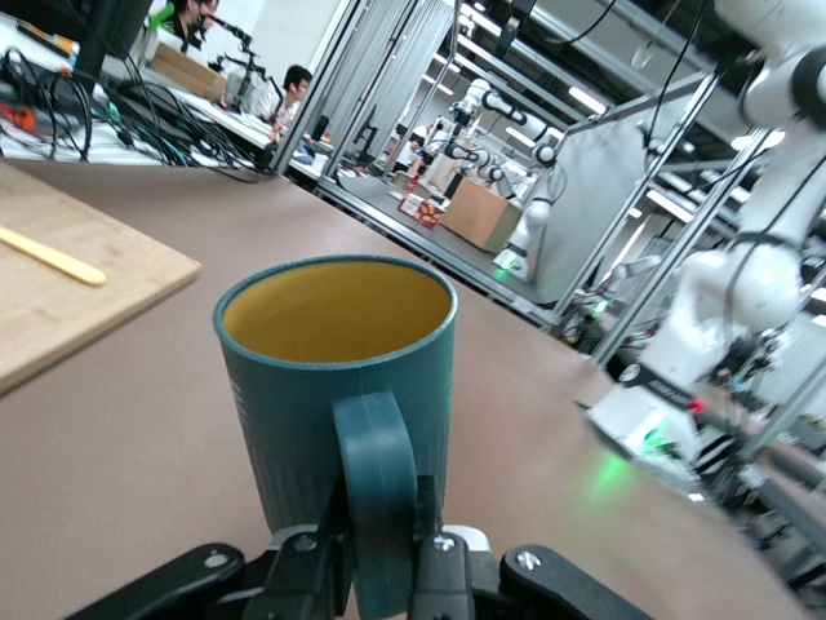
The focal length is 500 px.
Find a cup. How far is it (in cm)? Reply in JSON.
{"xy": [337, 342], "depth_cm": 21.0}
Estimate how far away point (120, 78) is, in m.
1.104
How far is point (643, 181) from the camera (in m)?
1.962
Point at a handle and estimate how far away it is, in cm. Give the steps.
Location: (374, 442)
Edges: (350, 509), (414, 501)
Apparent size = sqrt((414 - 350)^2 + (509 - 501)^2) = 64 px
Actual size ≈ 1.7 cm
Depth = focal length * actual size / apparent size = 500 * 1.7 / 64 = 13.3 cm
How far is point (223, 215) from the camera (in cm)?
85.6
